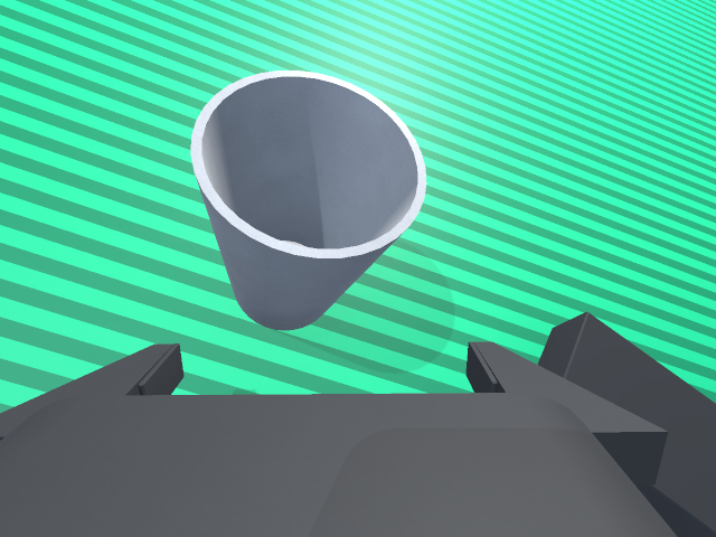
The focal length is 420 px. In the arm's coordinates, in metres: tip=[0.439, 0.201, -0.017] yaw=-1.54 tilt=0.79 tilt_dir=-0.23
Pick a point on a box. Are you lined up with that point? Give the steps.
Box: at (655, 402)
Spot straight below the gripper: (300, 391)
Gap right in the image ~ 0.171 m
Gap up in the image ~ -0.004 m
Image right, in the arm's axes = (cos(yaw), sin(yaw)) = (cos(-1.54), sin(-1.54)) = (0.031, -1.000)
Image up, in the arm's axes = (-sin(yaw), cos(yaw)) = (1.000, 0.031)
Move = gap right * image right + gap up * image up = 0.171 * (0.031, -1.000) + (-0.004) * (1.000, 0.031) = (0.001, -0.171) m
Goal = tip + move = (0.439, 0.201) + (0.001, -0.171) = (0.440, 0.030) m
Length of the move = sqrt(0.001**2 + (-0.171)**2) = 0.171 m
Lined up (within 0.02 m)? 0.171 >= 0.02, so no
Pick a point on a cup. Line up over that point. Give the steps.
Cup: at (302, 189)
Spot straight below the gripper: (300, 391)
Gap right in the image ~ -0.009 m
Gap up in the image ~ 0.082 m
Image right, in the arm's axes = (cos(yaw), sin(yaw)) = (cos(-1.54), sin(-1.54)) = (0.031, -1.000)
Image up, in the arm's axes = (-sin(yaw), cos(yaw)) = (1.000, 0.031)
Move = gap right * image right + gap up * image up = -0.009 * (0.031, -1.000) + 0.082 * (1.000, 0.031) = (0.082, 0.012) m
Goal = tip + move = (0.439, 0.201) + (0.082, 0.012) = (0.521, 0.213) m
Length of the move = sqrt(0.082**2 + 0.012**2) = 0.083 m
Lined up before moving (within 0.02 m)? 0.083 >= 0.02, so no
